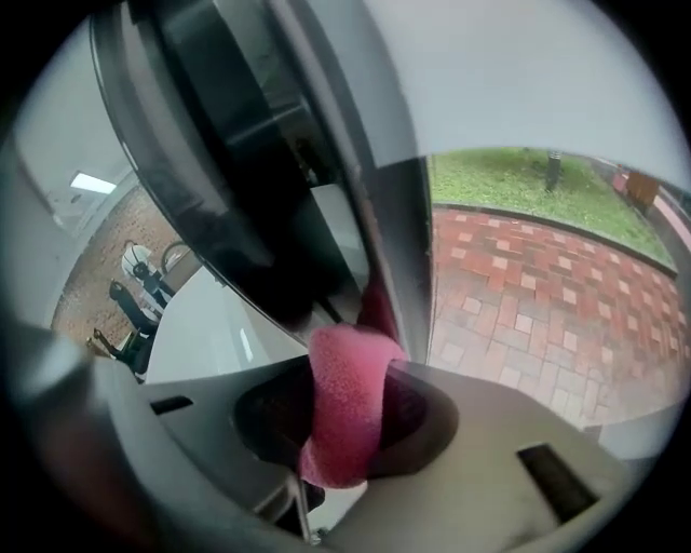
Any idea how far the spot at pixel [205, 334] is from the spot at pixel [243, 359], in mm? 502mm
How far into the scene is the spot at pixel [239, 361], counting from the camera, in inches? 33.5in
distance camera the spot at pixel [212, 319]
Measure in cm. 109.9cm
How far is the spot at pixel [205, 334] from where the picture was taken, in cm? 101.3cm
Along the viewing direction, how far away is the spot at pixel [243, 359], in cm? 85.2cm
